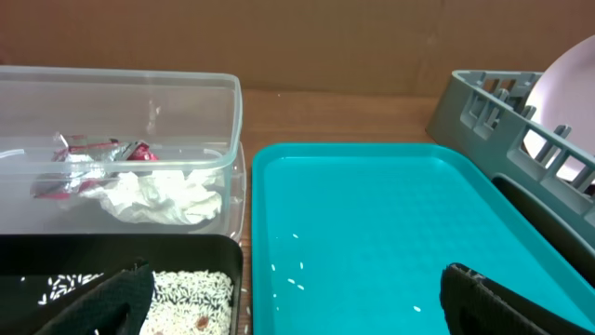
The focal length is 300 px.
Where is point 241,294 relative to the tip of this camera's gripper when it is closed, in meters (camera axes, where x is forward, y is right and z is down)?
(0.153, -0.046, 0.070)

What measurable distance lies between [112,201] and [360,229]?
23.9cm

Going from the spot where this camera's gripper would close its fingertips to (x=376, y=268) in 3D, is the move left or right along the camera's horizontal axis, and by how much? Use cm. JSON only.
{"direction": "right", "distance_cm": 7.4}

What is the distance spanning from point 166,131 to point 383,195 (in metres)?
0.289

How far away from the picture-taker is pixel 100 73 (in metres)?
0.342

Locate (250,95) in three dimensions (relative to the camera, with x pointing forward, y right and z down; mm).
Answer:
(569, -90, -138)

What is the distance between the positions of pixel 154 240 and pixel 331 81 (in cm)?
46.9

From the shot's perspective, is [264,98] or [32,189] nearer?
[32,189]

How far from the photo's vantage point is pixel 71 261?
0.790 feet

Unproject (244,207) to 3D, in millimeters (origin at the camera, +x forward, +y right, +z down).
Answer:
(332, -59, 43)

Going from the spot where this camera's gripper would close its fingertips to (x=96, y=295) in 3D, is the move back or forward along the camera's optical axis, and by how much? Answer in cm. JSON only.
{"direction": "back", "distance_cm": 2.6}

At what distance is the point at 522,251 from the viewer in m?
0.314

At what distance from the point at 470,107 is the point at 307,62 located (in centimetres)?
29.8

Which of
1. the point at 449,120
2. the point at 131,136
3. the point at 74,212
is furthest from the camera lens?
the point at 449,120

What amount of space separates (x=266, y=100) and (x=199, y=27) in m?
0.172

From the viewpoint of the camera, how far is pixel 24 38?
0.521 m

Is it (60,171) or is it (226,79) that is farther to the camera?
(226,79)

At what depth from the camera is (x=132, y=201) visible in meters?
0.265

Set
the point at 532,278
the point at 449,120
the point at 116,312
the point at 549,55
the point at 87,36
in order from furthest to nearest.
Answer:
the point at 549,55
the point at 87,36
the point at 449,120
the point at 532,278
the point at 116,312

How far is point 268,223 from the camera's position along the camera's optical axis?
1.037ft

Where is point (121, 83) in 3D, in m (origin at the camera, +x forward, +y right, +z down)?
(0.351, -0.207, -0.100)

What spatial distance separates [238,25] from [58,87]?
0.986ft

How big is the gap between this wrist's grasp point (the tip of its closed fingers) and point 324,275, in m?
0.189

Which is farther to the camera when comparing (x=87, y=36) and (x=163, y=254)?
(x=87, y=36)

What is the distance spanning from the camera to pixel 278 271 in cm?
27.1

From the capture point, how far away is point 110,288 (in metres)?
0.074

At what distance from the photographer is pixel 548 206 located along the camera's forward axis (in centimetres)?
32.0
